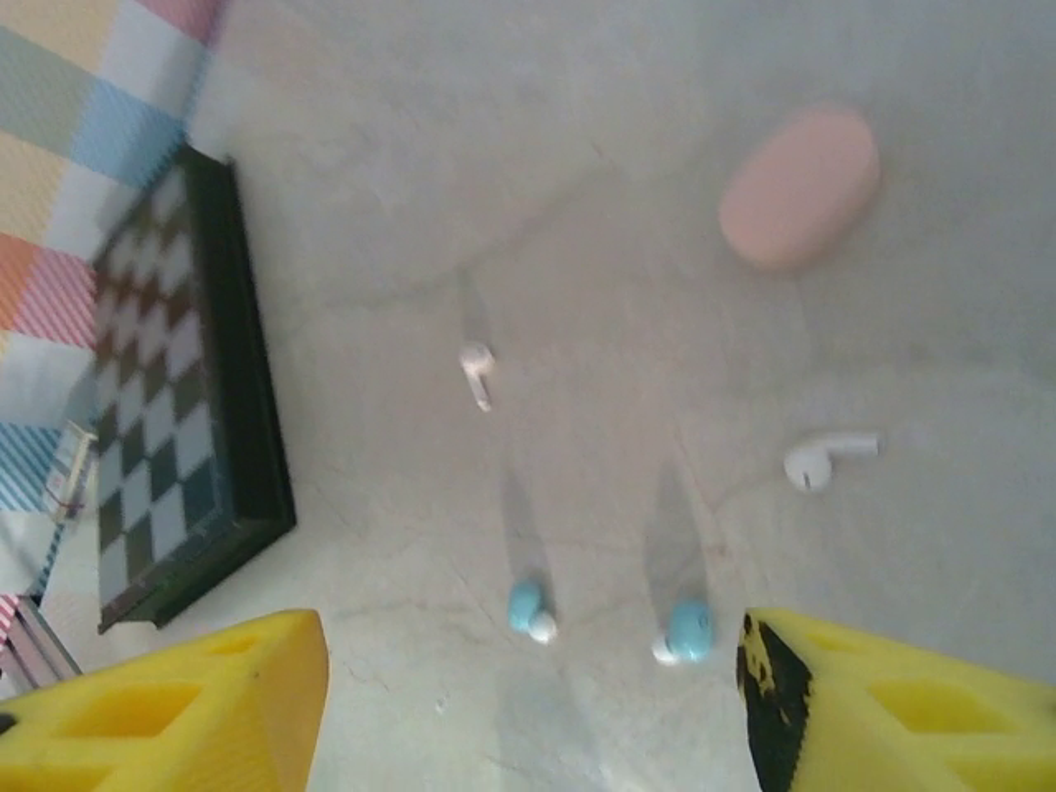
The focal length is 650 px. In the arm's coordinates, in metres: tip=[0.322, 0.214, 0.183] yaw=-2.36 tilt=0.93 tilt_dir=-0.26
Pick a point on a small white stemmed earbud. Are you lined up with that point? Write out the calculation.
Small white stemmed earbud: pixel (809, 462)
Where the gripper would land, going straight down: (807, 616)
Offset right in the image ≈ 0.010 m
Offset up in the image ≈ 0.052 m
Image right, in the arm's axes = (cos(yaw), sin(yaw)) = (cos(-2.36), sin(-2.36)) = (-0.710, -0.704)
Image up, in the arm's axes = (-sin(yaw), cos(yaw)) = (0.704, -0.710)
Move = offset right × image right + offset up × image up = 0.010 × (-0.710, -0.704) + 0.052 × (0.704, -0.710) = (0.030, -0.044) m
New position = tip + move = (0.322, 0.214) + (0.030, -0.044) = (0.352, 0.170) m
Length of the move = √(0.030² + (-0.044)²) = 0.053 m
Lined up (within 0.02 m)? 0.053 ≥ 0.02, so no
